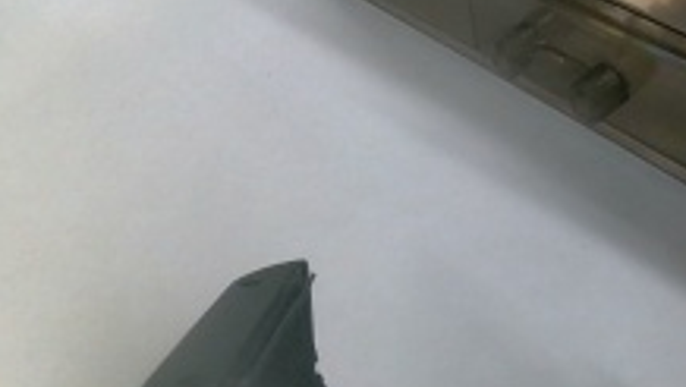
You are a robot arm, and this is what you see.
Input: So which is further, the surface at (325, 26) or the surface at (523, 140)? Answer in a sentence.
Output: Of the surface at (325, 26) and the surface at (523, 140), the more remote from the camera is the surface at (325, 26).
Input: Camera-to-surface at (58, 190) range? Answer in a sentence.
Output: The z-distance from the camera to the surface at (58, 190) is 21.1cm.
Input: Depth to the surface at (253, 130), please. Answer in a sentence.
Output: The surface at (253, 130) has a depth from the camera of 20.4cm.
Input: How far away does the surface at (180, 108) sit from the point where this was shot? Answer in a sentence.
Output: Judging by eye, the surface at (180, 108) is 22.0cm from the camera.
Input: Work out how far the surface at (215, 180) is from the camera's viewpoint. Answer in a sentence.
Output: Judging by eye, the surface at (215, 180) is 19.5cm from the camera.
Input: How far does the surface at (678, 77) lie from the point of view of this shot? Answer in a sentence.
Output: The surface at (678, 77) lies at roughly 13.2cm from the camera.
